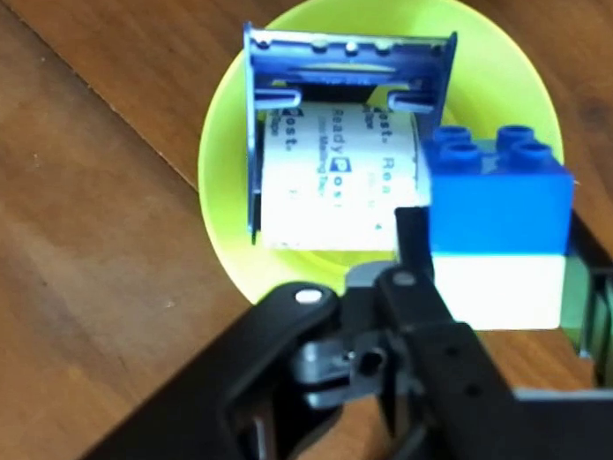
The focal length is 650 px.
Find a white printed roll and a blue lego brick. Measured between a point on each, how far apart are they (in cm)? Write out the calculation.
White printed roll: pixel (339, 147), depth ≈ 19.9 cm
Blue lego brick: pixel (503, 184), depth ≈ 14.0 cm
Offset across the image ≈ 3.9 cm
Depth offset = 19.9 - 14.0 = 5.9 cm
Straight-line distance = sqrt(offset across the image^2 + depth offset^2) = sqrt(3.9^2 + 5.9^2) = 7.1 cm
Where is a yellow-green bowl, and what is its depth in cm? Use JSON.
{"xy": [495, 96], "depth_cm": 23.6}
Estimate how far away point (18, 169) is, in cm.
23.6
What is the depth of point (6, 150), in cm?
23.5
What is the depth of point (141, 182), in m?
0.243
